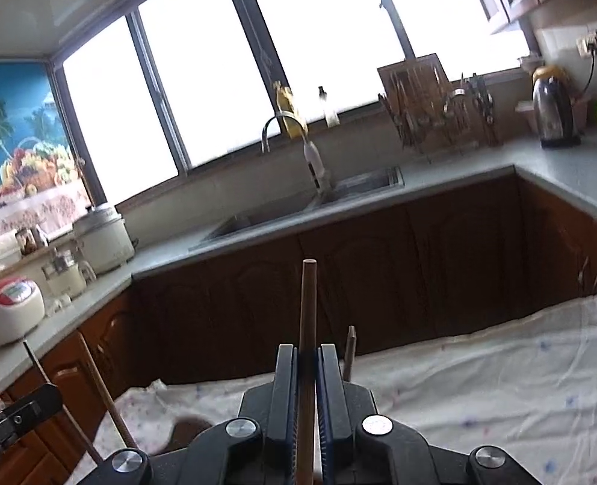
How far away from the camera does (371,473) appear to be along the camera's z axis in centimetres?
6.7

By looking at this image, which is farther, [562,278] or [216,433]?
[562,278]

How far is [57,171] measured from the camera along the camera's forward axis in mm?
1871

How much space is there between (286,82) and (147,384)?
1.51m

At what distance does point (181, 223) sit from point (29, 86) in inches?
53.86

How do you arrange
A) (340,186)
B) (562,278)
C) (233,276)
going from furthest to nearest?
(340,186)
(233,276)
(562,278)

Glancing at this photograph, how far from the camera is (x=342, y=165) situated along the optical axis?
165.5cm

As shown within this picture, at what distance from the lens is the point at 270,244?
1.21 meters

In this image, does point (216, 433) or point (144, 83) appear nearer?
point (216, 433)

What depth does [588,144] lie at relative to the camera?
2.817ft

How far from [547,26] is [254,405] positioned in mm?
1916

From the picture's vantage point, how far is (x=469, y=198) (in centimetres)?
103.2

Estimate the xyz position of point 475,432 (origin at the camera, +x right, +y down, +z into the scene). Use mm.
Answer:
(166, 177, 286)

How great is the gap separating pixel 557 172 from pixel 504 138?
0.65m

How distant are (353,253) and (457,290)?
372mm

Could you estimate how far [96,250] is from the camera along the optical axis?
157.8 cm

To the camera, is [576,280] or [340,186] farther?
[340,186]

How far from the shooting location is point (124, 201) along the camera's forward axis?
2.03 m

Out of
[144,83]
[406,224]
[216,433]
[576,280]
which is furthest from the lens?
[144,83]

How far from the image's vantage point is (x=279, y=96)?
1.60 m

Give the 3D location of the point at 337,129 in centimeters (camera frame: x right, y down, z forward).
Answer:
(17.6, -51.1, 161.3)

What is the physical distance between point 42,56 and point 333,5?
6.140 ft

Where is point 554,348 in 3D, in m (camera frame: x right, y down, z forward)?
(0.286, 0.115, 0.329)
